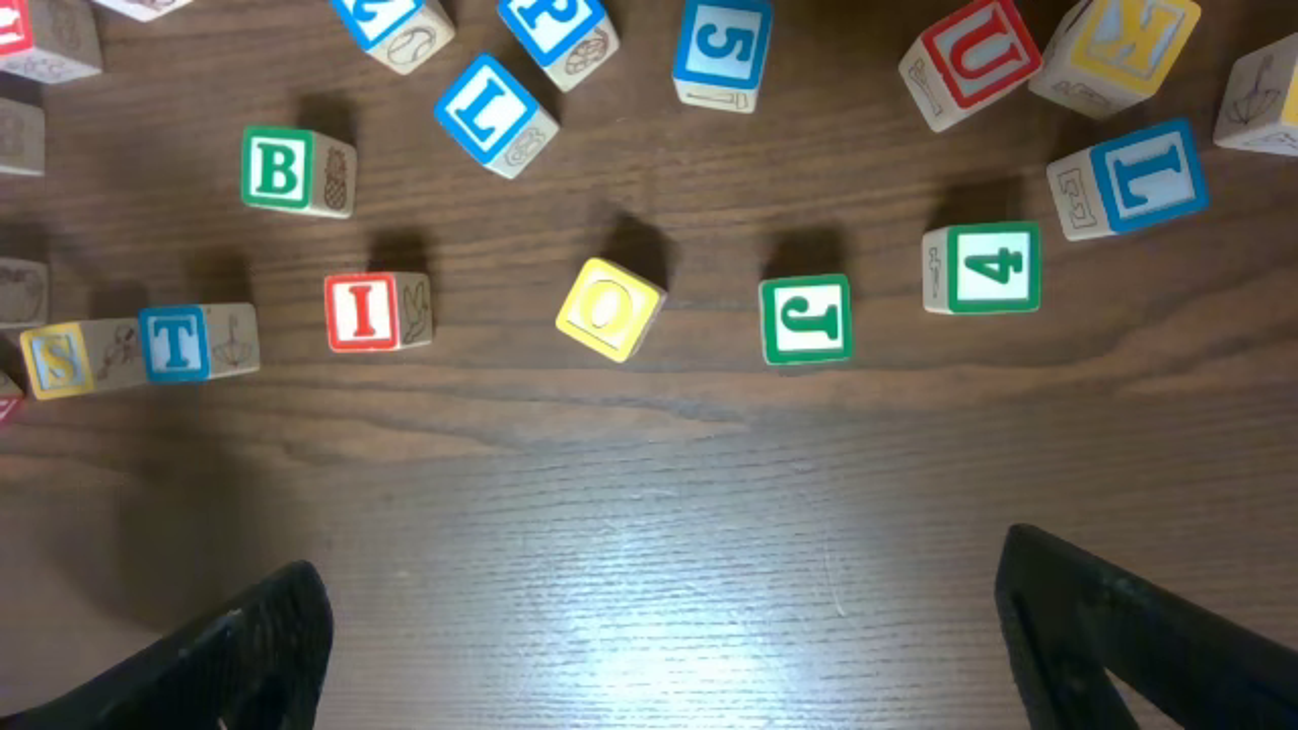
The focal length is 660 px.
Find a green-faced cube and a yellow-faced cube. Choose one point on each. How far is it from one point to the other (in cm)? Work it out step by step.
Green-faced cube: at (980, 256), depth ~ 22.2 cm
Yellow-faced cube: at (615, 301), depth ~ 23.9 cm
Offset in the image plane ~ 12.5 cm
Depth offset = 23.9 - 22.2 = 1.7 cm
Straight-line distance = sqrt(offset in the image plane**2 + depth offset**2) = sqrt(12.5**2 + 1.7**2) = 12.6 cm
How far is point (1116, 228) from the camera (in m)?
0.215
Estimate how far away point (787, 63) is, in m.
0.252
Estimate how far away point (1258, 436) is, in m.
0.244
